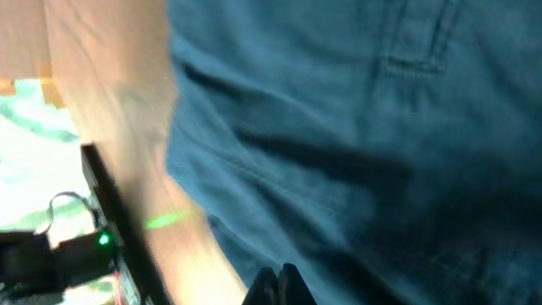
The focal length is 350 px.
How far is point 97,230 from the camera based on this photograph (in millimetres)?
487

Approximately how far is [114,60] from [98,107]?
135 mm

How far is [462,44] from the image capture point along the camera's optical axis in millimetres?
98

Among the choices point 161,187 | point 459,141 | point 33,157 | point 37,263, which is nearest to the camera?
point 459,141

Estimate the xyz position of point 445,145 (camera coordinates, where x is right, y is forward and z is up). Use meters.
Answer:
(0.054, 0.105, 0.002)

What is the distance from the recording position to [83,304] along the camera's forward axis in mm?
427

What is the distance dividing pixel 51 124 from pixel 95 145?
47.3 cm

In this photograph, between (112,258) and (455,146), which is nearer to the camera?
(455,146)

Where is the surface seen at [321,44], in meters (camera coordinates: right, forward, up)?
(0.020, 0.137, 0.043)

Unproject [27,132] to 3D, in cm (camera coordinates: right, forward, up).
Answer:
(-63.4, 90.0, 5.2)

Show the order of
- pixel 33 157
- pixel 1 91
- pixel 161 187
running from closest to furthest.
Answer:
1. pixel 161 187
2. pixel 1 91
3. pixel 33 157

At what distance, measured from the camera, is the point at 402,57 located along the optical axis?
113mm

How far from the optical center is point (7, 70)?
2.553 feet

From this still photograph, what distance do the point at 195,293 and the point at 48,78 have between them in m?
0.750

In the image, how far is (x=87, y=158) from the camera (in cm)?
55.3

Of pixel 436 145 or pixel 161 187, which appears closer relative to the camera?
pixel 436 145

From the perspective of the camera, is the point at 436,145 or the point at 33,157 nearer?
the point at 436,145

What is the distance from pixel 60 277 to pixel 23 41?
0.604m

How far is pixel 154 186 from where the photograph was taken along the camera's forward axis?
0.356 m

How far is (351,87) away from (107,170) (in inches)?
19.16

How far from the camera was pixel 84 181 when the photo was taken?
56.4 cm

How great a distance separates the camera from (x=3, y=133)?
87.3 centimetres

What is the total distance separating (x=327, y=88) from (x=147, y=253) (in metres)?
0.376
